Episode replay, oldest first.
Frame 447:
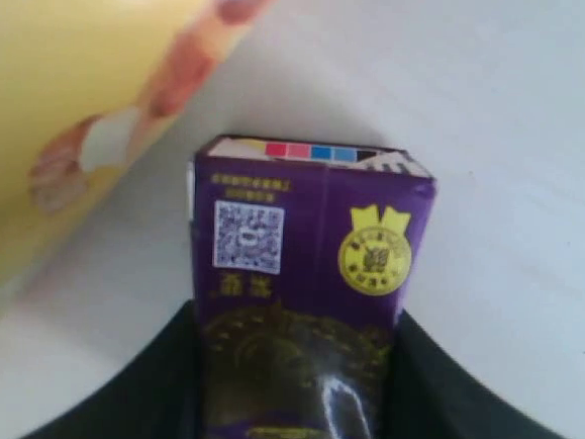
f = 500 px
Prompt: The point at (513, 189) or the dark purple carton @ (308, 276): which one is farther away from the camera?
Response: point at (513, 189)

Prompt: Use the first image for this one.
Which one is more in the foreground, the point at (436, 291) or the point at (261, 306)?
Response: point at (261, 306)

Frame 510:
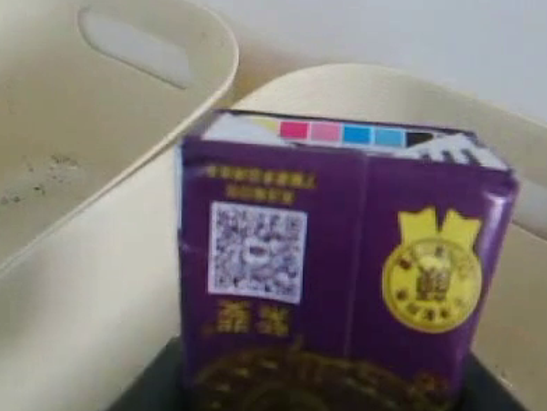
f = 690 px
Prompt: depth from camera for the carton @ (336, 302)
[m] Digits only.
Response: 0.085

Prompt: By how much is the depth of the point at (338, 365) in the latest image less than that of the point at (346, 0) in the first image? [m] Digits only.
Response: 0.026

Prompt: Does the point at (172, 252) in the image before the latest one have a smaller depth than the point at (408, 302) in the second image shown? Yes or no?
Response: No.

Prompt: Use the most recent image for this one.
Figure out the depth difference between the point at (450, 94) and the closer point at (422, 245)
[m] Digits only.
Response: 0.200

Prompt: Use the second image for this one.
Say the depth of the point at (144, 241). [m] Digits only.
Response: 0.246

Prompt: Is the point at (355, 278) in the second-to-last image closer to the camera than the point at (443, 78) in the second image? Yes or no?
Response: Yes.

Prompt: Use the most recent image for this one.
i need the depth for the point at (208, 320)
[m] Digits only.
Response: 0.089

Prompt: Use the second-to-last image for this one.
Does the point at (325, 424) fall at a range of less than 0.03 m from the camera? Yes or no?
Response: No.

